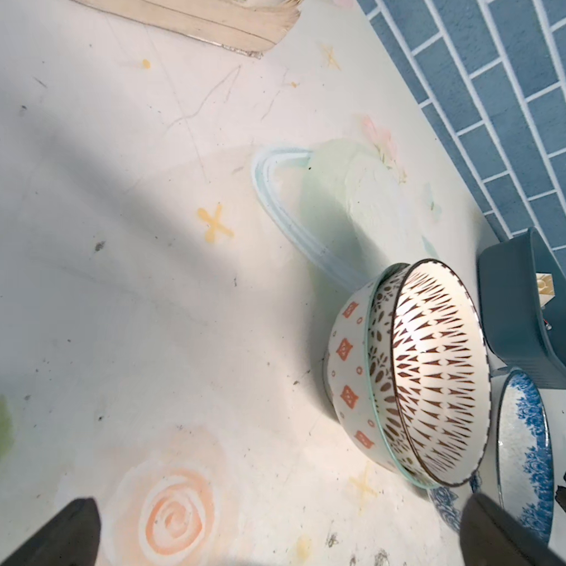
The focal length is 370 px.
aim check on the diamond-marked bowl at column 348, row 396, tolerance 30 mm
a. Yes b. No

b

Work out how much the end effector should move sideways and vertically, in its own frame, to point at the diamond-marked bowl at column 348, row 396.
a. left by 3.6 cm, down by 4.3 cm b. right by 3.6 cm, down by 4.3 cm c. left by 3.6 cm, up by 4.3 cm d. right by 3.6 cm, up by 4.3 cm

b

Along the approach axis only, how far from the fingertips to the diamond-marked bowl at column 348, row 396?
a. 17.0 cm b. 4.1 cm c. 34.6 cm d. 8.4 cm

d

